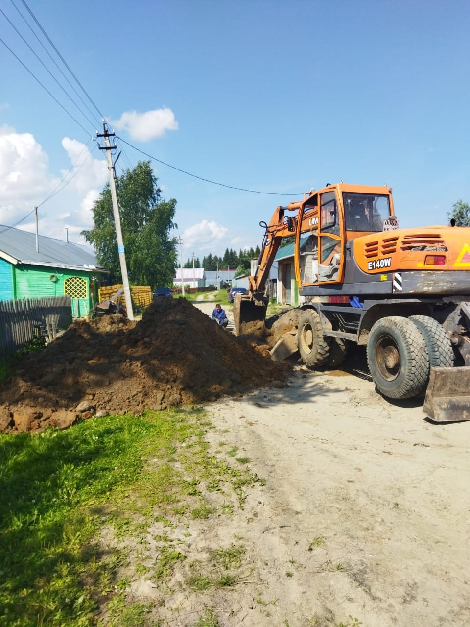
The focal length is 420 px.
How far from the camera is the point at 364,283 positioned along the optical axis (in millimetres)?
7344

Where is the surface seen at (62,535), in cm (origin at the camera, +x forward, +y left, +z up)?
(342, 141, -181)

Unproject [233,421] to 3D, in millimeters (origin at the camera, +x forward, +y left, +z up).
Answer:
(6191, 25, -1584)

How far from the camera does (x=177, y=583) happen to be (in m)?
2.87

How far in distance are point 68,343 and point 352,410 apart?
21.4 ft

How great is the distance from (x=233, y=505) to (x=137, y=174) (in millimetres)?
40654

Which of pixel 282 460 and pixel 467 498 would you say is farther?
pixel 282 460

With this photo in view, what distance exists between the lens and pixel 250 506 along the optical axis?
3840mm

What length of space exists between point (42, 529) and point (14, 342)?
8366mm

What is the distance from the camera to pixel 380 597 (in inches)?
106

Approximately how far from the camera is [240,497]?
3994 mm

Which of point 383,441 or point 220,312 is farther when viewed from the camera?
point 220,312

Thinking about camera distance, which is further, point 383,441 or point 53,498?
point 383,441

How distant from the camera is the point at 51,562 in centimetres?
309

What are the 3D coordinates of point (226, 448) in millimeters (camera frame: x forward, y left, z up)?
(5172, 105, -1661)

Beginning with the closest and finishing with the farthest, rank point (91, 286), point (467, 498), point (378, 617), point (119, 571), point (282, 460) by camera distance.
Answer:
point (378, 617)
point (119, 571)
point (467, 498)
point (282, 460)
point (91, 286)

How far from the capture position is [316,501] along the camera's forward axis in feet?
12.8

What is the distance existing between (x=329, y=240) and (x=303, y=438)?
461 cm

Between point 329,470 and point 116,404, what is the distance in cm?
354

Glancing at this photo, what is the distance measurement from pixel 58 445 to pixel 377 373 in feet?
15.8

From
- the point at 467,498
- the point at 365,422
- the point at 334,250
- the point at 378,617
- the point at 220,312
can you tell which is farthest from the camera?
the point at 220,312

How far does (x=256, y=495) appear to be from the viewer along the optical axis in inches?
159

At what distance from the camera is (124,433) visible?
5.64 metres
